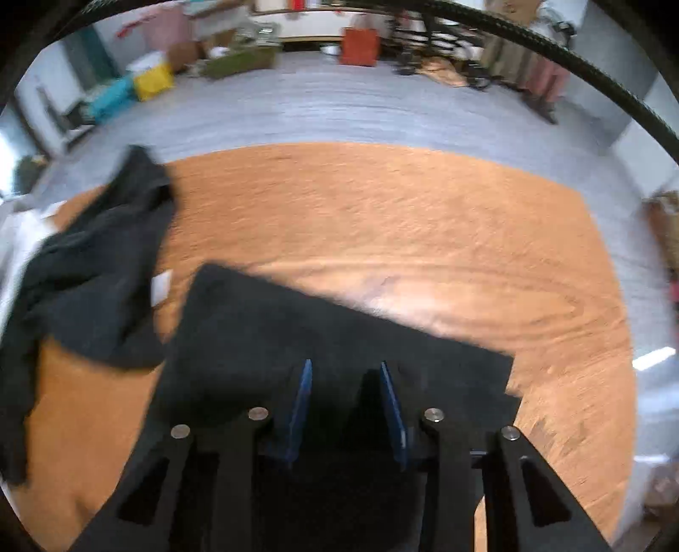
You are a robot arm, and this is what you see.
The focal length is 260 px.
Tell which is farther away: the surface at 407,96 or the surface at 339,310.
The surface at 407,96
What depth would a depth sensor at the camera report for the surface at 532,323? Give it in centimeters.
~16.6cm
What depth does the camera see the surface at 534,179 at? Give it in centimeters.
~22.7cm
Camera-to-surface at 210,400 range? Give it in centimeters.
~13.2cm
Is the surface at 457,280 more than 43cm from where the picture was taken?
No
